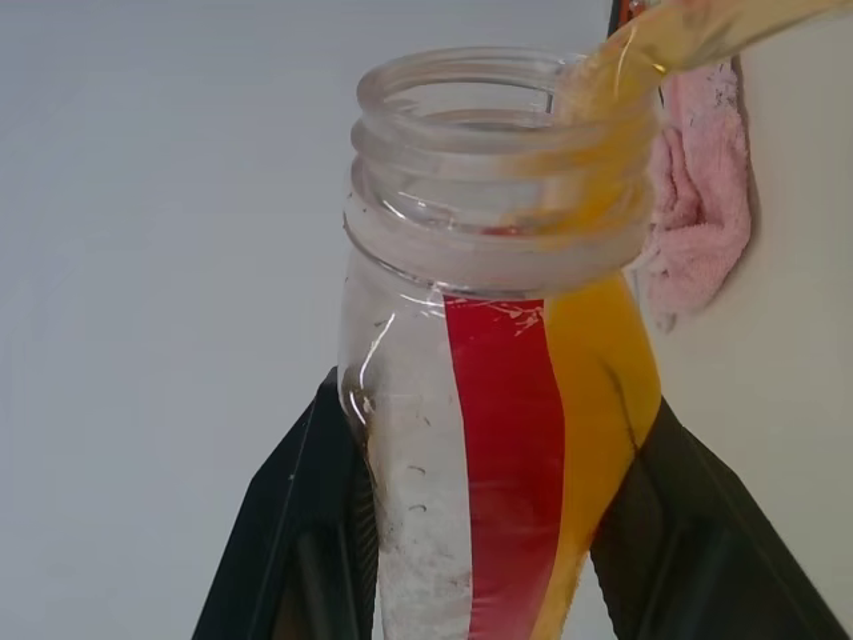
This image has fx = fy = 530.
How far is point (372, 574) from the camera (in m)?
0.078
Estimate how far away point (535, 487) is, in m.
0.064
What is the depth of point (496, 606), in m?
0.079
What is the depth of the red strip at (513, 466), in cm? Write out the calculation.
Actual size ≈ 1.1 cm
Edge pixels: (468, 470), (562, 463)
Size in the image = sqrt((562 - 468)^2 + (470 - 463)^2) = 94 px
Depth = focal length * actual size / size in the image = 530 * 1.1 / 94 = 6.2 cm
